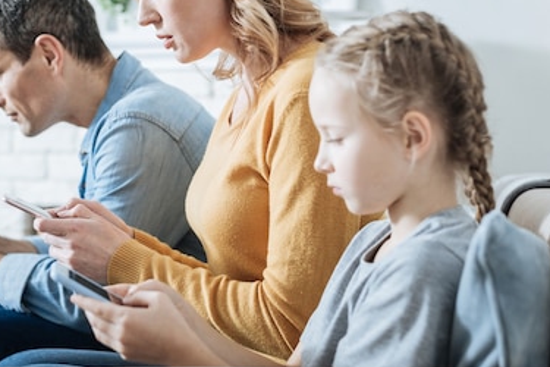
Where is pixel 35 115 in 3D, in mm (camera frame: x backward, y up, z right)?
(-2289, 131, -458)

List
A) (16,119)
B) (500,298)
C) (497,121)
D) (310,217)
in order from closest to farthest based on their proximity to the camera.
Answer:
(500,298)
(310,217)
(16,119)
(497,121)

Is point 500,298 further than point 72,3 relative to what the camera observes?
No

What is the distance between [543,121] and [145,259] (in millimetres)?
1982

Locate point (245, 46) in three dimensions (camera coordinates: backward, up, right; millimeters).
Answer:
(-1777, 204, -44)

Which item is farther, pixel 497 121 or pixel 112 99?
pixel 497 121

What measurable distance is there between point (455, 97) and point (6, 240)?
1.29 m

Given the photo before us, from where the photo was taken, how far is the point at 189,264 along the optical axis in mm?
1785

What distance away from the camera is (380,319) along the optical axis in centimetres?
121

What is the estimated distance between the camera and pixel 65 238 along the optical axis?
167cm

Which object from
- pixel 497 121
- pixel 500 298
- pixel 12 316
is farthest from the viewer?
pixel 497 121

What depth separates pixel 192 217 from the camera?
179cm

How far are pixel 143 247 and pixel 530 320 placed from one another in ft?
2.28

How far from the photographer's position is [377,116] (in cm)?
126

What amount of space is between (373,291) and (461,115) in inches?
8.2

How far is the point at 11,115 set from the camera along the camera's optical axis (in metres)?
2.32

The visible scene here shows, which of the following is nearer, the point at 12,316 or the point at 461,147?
the point at 461,147

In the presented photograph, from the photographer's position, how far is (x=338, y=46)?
1317 millimetres

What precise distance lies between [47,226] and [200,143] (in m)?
0.46

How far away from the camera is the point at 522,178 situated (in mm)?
1910

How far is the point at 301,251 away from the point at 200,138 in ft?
1.96

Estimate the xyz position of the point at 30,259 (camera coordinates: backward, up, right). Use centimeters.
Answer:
(-192, -12, -39)

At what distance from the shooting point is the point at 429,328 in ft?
3.87
